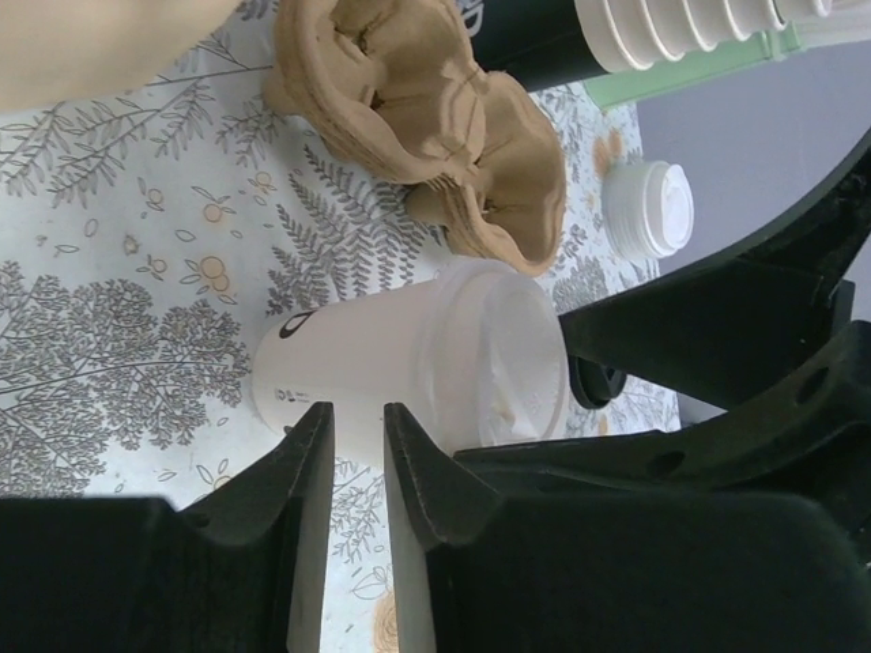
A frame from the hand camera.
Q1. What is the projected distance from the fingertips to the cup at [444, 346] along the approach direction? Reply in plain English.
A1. Ignoring sideways offset, the cup at [444, 346] is ahead of the fingertips along the tool axis by 3.3 centimeters.

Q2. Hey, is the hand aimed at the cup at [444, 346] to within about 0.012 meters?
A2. no

